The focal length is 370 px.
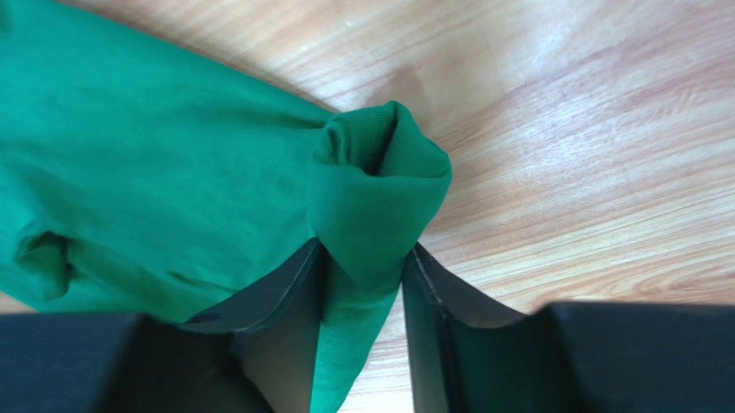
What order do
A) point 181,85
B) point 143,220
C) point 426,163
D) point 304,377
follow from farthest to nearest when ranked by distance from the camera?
point 143,220 > point 181,85 > point 426,163 > point 304,377

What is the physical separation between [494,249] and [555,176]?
3.8 cm

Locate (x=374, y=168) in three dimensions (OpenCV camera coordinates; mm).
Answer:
(4, -14, 139)

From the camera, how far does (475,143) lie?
13.7cm

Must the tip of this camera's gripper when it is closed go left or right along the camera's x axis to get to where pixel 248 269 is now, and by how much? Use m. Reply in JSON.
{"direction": "left", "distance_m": 0.056}

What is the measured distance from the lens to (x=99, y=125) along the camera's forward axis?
0.169 metres

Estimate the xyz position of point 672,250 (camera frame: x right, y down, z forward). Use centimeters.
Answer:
(11.4, 1.7, 13.5)

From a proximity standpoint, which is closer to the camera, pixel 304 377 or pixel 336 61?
pixel 304 377

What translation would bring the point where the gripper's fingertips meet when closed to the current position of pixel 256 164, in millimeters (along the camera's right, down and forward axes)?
(-44, -35, 8)

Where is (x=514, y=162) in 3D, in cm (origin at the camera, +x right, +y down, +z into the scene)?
(5.6, -1.6, 13.6)

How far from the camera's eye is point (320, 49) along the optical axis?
0.137 meters

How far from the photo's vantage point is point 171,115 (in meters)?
0.158

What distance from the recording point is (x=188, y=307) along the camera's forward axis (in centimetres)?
20.5

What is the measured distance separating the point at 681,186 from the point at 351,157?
113 mm

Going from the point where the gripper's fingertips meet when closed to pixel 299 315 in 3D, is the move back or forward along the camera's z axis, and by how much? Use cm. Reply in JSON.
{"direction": "back", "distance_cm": 5.4}

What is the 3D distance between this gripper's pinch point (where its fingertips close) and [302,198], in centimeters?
3.3

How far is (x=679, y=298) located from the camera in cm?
14.2

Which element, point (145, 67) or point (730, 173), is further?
point (145, 67)

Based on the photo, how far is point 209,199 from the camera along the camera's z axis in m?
0.171

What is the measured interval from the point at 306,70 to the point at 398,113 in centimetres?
4.0

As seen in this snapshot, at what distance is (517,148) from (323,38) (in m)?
0.081

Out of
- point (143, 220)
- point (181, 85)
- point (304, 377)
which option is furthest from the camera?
point (143, 220)

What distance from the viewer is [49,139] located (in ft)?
0.585

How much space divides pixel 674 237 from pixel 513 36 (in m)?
0.094

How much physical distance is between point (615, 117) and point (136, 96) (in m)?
0.186

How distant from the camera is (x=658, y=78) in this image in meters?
0.114

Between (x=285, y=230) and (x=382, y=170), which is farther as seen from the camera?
(x=285, y=230)
